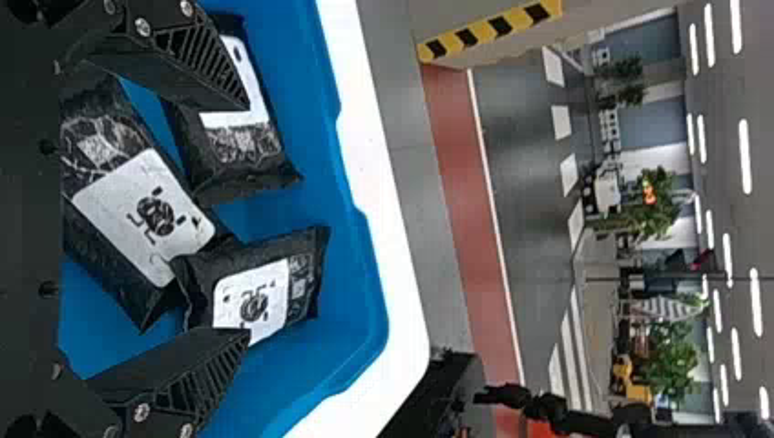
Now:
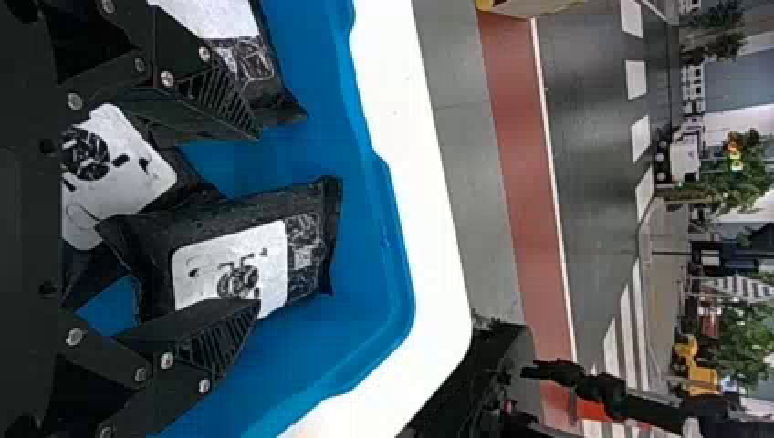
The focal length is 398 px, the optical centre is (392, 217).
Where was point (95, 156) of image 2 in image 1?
[166, 218]
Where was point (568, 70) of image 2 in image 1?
[502, 114]
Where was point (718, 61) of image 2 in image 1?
[627, 106]
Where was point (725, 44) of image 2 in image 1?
[632, 93]
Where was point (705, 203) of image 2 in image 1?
[628, 232]
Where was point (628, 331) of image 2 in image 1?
[570, 355]
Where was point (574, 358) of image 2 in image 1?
[521, 381]
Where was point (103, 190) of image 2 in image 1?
[171, 242]
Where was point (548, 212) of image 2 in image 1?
[491, 245]
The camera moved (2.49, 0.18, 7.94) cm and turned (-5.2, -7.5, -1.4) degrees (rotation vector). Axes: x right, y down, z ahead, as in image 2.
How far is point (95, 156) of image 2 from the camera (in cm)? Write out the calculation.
In image 1: (166, 218)
Lens distortion: small
With the camera's turn undone = (166, 218) rotated by (5.2, 7.5, 1.4) degrees = (230, 178)
Shift in x = 230 − 95 = 135 px
Pixels from centre = 230 − 392 = -162 px
Depth = (focal length × move right − pixels from centre × move ahead) / shift = (398 × 2.49 − (-162) × 7.94) / 135 = (991.02 − (-1286.28)) / 135 = 2277.3 / 135 = 16.9 cm
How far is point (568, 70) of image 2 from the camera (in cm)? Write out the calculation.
In image 1: (502, 114)
Lens distortion: small
With the camera's turn undone = (502, 114) rotated by (5.2, 7.5, 1.4) degrees = (568, 72)
Shift in y = 72 − 70 = 2 px, too small to triangulate
Depth ≈ 331.7 cm
